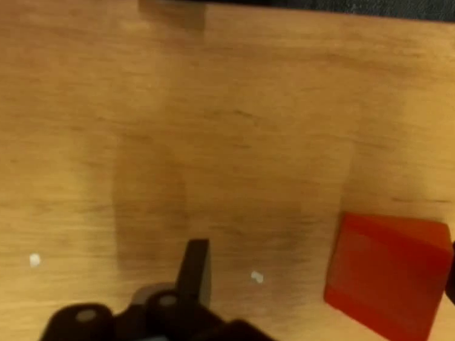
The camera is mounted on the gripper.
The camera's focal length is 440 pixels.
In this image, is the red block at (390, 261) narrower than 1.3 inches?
no
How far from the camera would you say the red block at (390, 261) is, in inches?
roughly 6.4 inches
